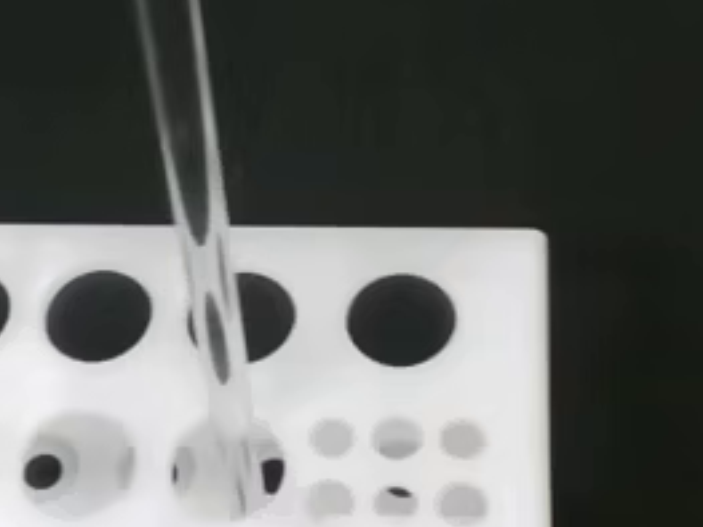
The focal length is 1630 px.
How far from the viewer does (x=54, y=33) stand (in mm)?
473

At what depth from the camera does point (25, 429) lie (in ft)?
1.032

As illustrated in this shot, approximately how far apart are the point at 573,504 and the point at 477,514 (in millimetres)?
98

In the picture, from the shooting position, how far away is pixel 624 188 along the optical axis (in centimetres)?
44.1

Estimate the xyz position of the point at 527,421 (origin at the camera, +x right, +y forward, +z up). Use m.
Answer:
(0.034, 0.312, -0.030)

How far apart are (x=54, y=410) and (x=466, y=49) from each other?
19.6 centimetres

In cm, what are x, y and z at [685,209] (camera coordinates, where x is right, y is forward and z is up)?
(8.8, 43.7, 1.4)

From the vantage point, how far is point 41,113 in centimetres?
45.9

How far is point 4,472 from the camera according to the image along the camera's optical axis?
0.311 meters

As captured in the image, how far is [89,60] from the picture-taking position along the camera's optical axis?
46.7 centimetres

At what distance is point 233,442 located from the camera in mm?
308

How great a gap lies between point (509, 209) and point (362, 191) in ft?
0.131

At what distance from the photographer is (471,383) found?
31.7 centimetres

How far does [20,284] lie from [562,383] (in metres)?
0.149

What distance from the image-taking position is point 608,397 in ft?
1.346

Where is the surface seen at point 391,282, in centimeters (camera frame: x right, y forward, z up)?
(0.8, 33.4, -0.4)

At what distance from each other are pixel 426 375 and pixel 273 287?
0.039m
